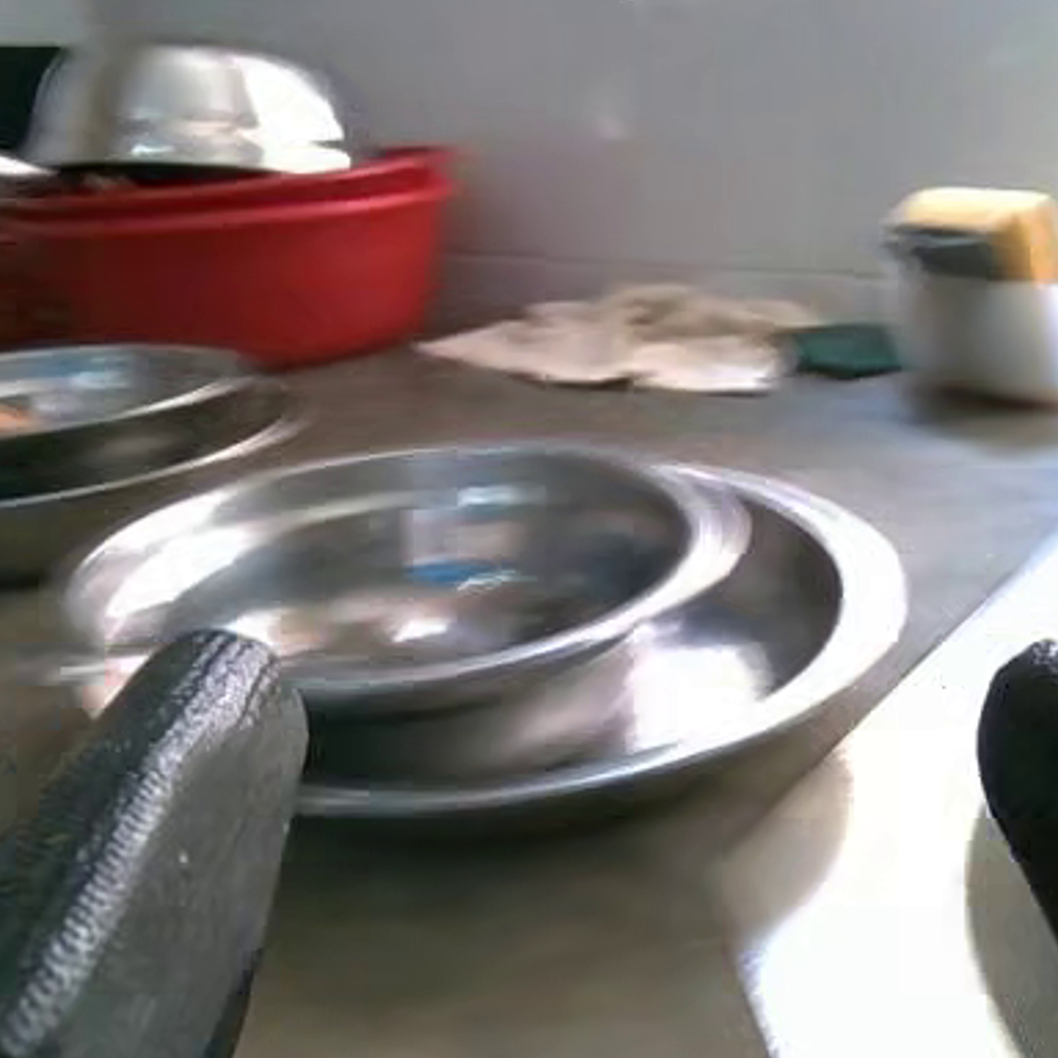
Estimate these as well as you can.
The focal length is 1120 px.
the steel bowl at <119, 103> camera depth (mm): 647
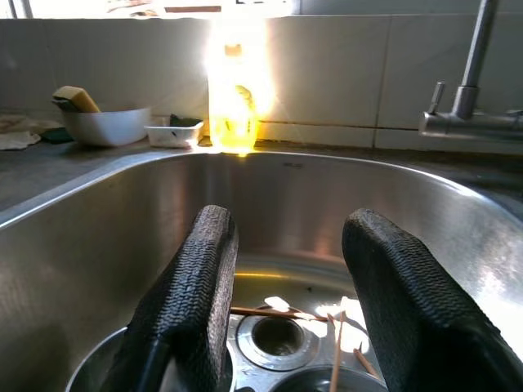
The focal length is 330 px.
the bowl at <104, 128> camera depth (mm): 496
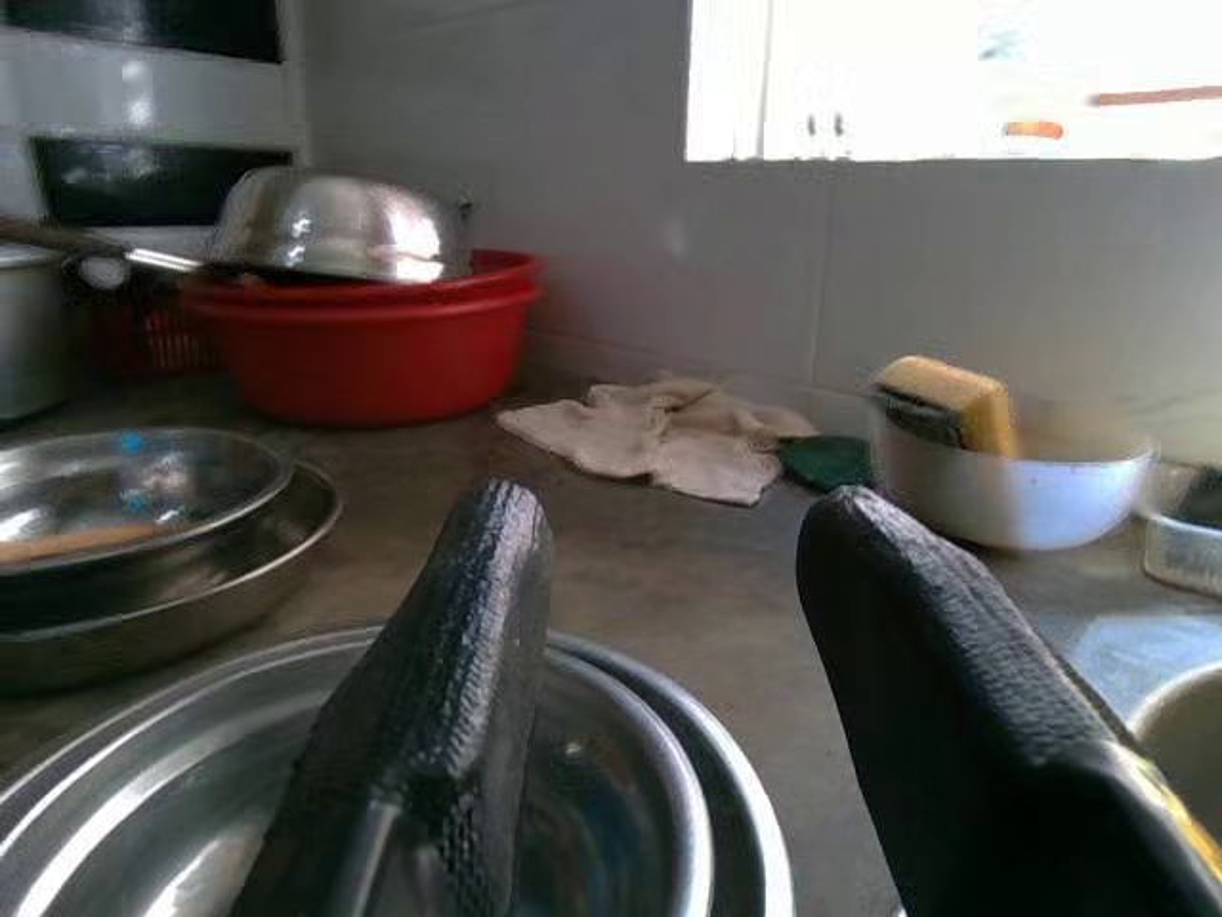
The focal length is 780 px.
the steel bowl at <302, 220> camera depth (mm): 568
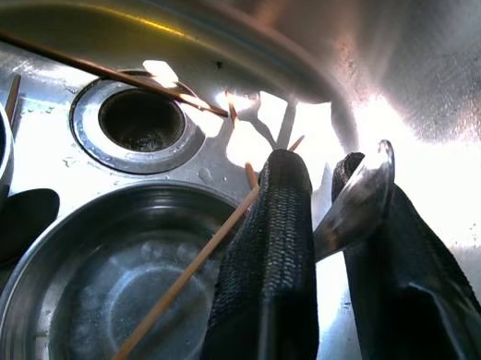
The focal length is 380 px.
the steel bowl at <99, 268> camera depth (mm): 244
